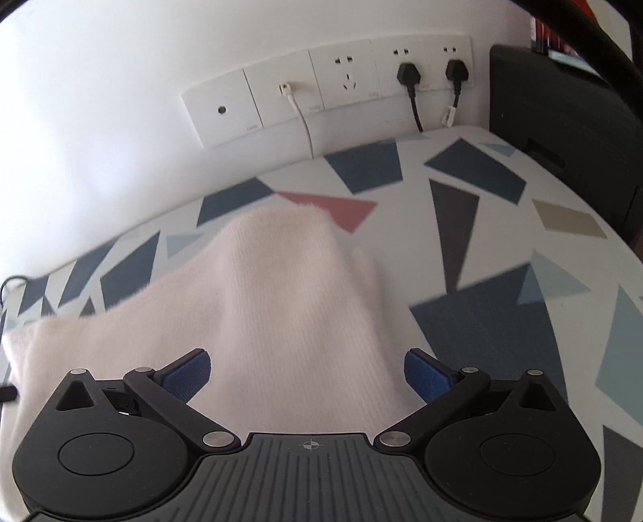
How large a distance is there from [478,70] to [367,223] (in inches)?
13.78

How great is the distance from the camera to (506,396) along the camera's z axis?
0.073 m

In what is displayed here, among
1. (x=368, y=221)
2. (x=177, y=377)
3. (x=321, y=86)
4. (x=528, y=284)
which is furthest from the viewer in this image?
(x=321, y=86)

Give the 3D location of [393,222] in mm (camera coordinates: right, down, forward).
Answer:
(83, -55, 274)

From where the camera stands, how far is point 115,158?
1.133 ft

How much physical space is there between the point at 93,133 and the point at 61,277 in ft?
0.838

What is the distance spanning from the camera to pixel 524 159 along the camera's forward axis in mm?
297

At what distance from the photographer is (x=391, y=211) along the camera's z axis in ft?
0.933

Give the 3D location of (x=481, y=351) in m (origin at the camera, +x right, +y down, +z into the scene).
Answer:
(0.117, 0.047, 0.172)

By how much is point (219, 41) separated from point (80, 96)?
0.207 m

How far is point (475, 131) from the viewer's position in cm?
36.7

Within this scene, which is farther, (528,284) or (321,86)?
(321,86)

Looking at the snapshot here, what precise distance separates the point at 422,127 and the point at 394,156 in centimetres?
10.7

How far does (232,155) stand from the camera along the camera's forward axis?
387 millimetres

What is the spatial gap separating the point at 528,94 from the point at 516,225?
215mm

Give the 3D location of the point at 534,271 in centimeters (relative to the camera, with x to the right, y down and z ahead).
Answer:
(18.7, -0.7, 19.6)

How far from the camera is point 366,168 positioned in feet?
1.149

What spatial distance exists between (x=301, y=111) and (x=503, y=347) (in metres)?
0.358

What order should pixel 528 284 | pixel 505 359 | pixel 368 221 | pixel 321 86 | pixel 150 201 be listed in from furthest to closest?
pixel 150 201
pixel 321 86
pixel 368 221
pixel 528 284
pixel 505 359

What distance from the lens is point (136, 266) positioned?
0.344 meters

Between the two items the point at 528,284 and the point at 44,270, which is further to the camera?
the point at 44,270

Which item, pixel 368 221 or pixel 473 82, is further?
pixel 473 82

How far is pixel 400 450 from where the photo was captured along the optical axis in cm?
5.4
